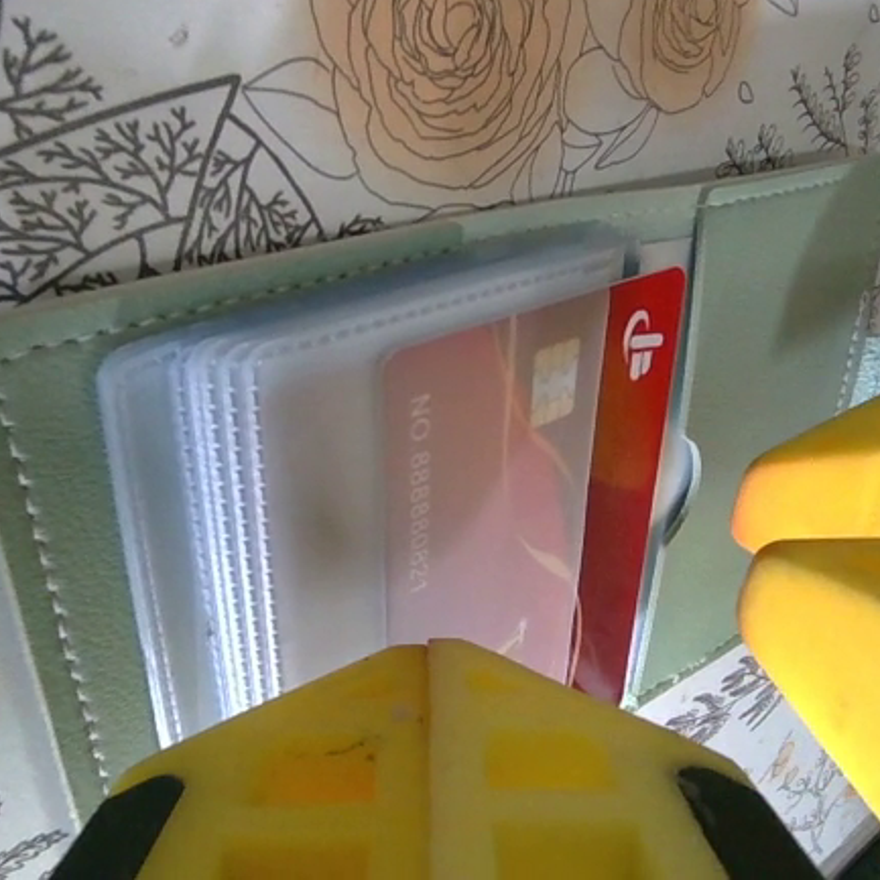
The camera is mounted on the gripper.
If the holder at x=775, y=309 were shoved to the left across the picture, would it head toward the edge or the middle?
Answer:
The middle
After the wrist spins the camera 180 degrees about its viewing axis, where does the holder at x=775, y=309 appear, left or right?
Answer:
Left
